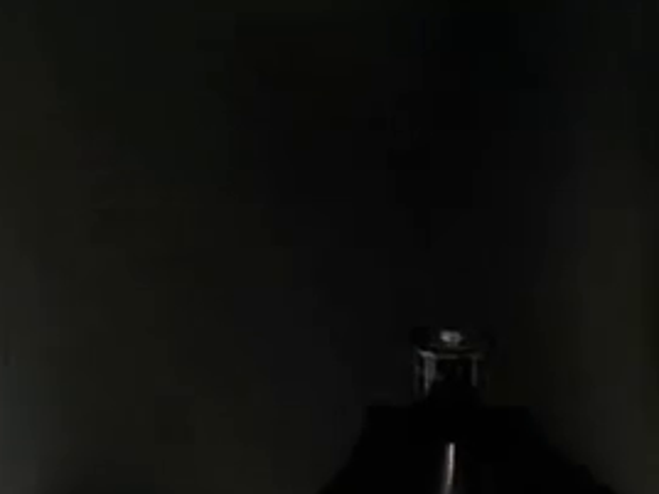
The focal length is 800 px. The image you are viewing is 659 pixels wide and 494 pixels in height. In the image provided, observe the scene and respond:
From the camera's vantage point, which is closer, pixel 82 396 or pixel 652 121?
pixel 652 121

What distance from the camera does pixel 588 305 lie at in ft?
0.511

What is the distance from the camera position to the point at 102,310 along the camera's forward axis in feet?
0.577

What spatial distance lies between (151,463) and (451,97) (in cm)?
11.1

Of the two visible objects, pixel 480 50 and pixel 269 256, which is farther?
pixel 269 256

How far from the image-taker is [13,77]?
0.160 m

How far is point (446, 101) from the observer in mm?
147

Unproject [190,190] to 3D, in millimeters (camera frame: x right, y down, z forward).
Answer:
(-28, -11, 162)

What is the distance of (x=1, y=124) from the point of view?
0.538 ft

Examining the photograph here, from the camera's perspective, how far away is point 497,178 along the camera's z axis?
0.150 m

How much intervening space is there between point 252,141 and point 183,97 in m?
0.015

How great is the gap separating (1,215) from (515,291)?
10.8cm

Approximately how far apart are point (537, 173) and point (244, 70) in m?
0.058

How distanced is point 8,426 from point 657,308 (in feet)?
0.493

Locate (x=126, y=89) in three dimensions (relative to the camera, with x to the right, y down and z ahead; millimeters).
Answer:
(-39, -30, 157)

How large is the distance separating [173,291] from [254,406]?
0.032 m

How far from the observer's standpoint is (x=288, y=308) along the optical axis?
0.167m

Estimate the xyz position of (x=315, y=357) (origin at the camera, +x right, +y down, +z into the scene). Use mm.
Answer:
(-3, 24, 170)

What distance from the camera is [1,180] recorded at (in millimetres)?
169

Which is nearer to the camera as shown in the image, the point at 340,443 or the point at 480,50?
the point at 480,50

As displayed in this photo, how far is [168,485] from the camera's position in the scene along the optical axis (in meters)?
0.190
